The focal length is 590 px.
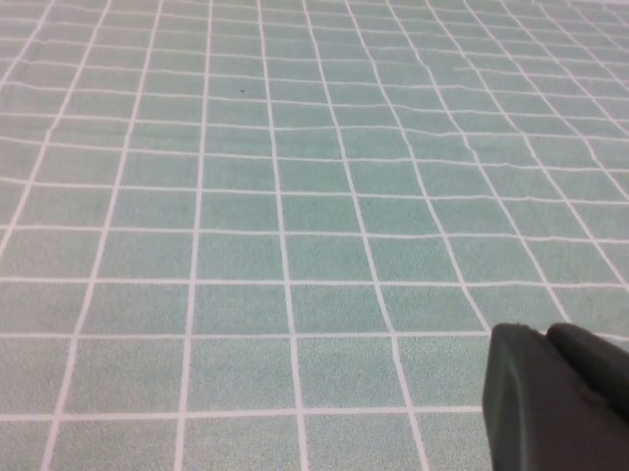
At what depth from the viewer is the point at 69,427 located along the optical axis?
232mm

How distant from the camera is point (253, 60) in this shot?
19.95 inches

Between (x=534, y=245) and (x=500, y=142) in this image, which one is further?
(x=500, y=142)

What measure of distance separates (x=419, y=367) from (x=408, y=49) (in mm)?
380

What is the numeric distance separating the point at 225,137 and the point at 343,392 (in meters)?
0.22

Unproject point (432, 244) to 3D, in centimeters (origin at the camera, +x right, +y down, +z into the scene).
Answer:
(7.0, -0.2, 34.4)

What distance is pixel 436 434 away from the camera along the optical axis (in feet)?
0.81

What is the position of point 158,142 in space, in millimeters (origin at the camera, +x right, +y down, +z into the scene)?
(-100, -70, 393)

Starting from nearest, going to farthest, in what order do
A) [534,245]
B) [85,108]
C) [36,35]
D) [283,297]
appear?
[283,297]
[534,245]
[85,108]
[36,35]

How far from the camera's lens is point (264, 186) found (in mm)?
369

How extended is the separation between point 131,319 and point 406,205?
181mm

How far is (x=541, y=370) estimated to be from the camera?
3.63 inches

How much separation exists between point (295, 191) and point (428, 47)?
0.28 metres

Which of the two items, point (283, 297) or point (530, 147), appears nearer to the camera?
point (283, 297)

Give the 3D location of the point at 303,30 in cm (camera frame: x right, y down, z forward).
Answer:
(-0.8, -20.8, 56.9)

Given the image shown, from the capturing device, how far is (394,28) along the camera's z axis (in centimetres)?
60.1

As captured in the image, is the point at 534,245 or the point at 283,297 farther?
the point at 534,245

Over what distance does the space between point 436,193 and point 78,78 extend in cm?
27.7

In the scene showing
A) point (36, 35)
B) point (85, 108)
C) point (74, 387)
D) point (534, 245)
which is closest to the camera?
point (74, 387)

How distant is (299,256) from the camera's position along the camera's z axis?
0.32m

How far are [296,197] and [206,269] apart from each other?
0.08 m

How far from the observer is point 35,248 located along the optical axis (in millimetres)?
305

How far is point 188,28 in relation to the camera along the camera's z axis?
54.2 cm
